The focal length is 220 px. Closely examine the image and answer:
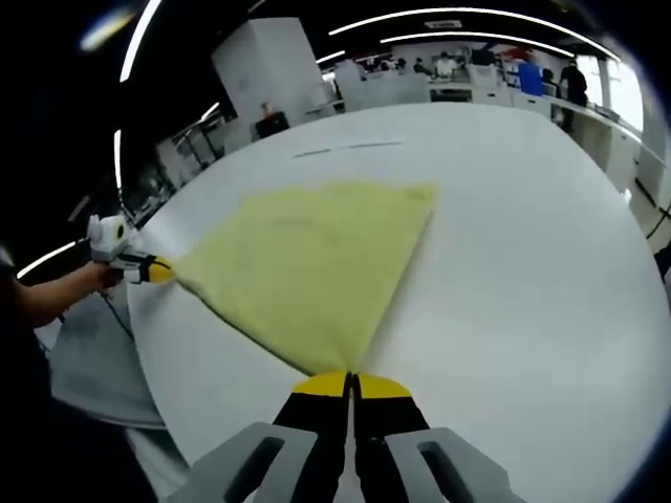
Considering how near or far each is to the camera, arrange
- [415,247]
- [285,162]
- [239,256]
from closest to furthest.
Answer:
[415,247]
[239,256]
[285,162]

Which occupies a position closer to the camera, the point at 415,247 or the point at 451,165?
the point at 415,247

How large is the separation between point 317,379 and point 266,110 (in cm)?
319.6

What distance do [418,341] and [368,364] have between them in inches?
1.38

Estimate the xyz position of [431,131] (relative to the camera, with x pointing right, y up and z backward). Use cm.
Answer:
(18.3, 29.4, -38.8)

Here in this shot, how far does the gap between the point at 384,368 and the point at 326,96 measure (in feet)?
9.60

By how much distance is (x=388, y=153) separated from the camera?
0.35 m

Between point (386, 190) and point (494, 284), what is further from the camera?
point (386, 190)

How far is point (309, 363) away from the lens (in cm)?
13.7

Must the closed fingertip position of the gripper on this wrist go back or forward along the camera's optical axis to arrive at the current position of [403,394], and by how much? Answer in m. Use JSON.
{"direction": "back", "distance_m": 0.046}

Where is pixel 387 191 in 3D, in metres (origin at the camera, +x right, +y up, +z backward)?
(0.046, 0.086, -0.236)

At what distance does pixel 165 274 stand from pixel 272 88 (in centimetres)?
300.6

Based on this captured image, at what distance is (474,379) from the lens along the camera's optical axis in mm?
102

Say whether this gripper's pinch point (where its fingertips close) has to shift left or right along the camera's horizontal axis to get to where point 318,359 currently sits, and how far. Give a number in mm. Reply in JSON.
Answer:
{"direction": "left", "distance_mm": 29}

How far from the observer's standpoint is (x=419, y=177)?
0.27 metres

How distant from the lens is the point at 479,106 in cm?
52.3

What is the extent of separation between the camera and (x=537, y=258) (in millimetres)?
130

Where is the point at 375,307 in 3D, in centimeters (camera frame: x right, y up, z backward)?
(2.0, -2.7, -14.8)

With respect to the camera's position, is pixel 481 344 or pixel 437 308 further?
pixel 437 308

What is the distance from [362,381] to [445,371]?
0.181 ft

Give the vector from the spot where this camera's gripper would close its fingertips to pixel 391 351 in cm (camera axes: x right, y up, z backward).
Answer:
(1.8, 0.2, -0.5)

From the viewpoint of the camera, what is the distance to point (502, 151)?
10.25 inches

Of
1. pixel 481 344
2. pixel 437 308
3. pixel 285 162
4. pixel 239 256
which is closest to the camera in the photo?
pixel 481 344

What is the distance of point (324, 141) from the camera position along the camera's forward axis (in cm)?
53.6

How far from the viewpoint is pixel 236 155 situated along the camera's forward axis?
42.06 inches

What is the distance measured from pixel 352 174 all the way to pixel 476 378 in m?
0.32

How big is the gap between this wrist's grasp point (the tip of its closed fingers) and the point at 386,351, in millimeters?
16
